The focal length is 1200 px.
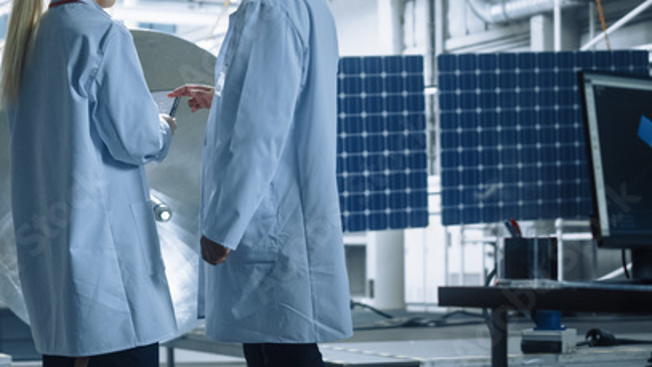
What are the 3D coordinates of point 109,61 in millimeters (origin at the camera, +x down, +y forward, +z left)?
(-323, 3128, 572)

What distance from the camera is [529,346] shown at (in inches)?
198

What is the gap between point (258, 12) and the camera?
3.27 metres

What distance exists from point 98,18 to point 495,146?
4.09m

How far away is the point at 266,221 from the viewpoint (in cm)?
328

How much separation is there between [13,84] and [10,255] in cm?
130

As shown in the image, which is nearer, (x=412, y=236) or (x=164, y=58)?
(x=164, y=58)

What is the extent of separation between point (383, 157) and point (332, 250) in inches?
144

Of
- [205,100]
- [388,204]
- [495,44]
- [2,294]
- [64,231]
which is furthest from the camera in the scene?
[495,44]

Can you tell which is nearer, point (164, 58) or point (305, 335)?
point (305, 335)

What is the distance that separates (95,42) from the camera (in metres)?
3.13

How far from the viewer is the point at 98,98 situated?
3.11m

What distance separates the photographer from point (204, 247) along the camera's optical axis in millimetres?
3208

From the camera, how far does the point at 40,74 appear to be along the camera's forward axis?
3172 millimetres

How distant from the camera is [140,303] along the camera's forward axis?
3110mm

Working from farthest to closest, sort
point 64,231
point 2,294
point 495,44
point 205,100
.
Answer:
point 495,44 → point 2,294 → point 205,100 → point 64,231

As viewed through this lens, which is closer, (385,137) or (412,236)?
(385,137)

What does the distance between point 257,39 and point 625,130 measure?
970 mm

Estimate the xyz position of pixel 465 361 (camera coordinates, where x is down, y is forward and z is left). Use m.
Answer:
(0.69, 4.80, -0.53)

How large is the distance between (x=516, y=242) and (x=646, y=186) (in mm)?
1429

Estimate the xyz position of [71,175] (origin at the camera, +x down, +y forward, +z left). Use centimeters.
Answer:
(-2, 307, 66)

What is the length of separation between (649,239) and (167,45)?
7.22 ft

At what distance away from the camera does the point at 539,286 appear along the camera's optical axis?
230cm
